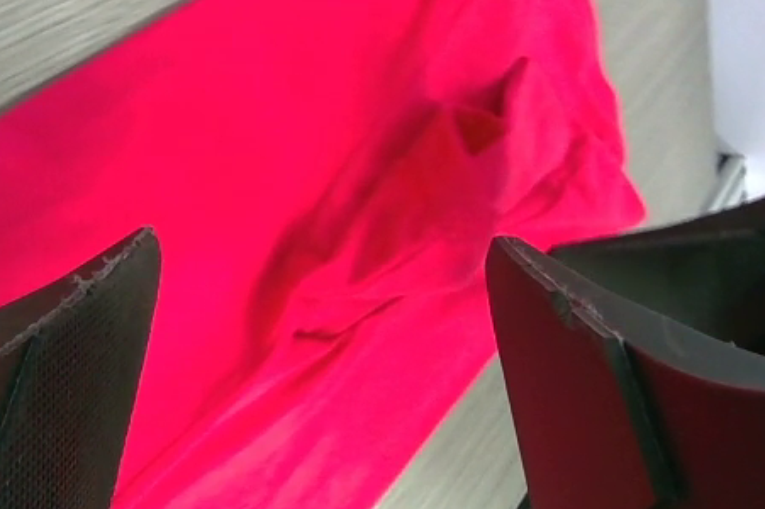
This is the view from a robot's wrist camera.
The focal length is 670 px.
To line the gripper up with the red cloth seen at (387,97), it needs to move 0.8 in to the right.
